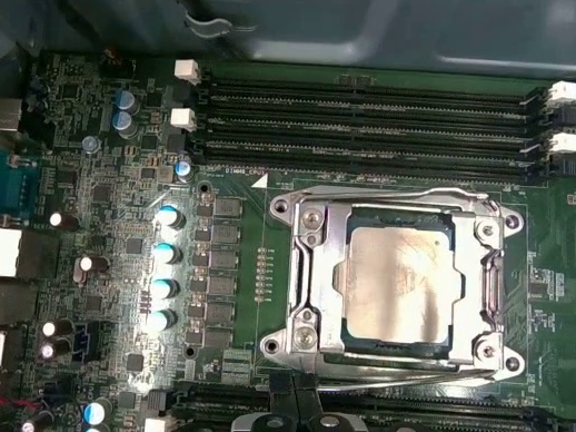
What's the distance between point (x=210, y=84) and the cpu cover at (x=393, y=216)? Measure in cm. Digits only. 9.2
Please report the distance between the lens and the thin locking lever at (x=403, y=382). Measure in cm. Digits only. 17.1
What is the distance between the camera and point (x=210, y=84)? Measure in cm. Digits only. 17.9
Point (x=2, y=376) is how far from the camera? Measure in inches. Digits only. 6.1
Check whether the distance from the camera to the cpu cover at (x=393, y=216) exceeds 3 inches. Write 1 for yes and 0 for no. 1
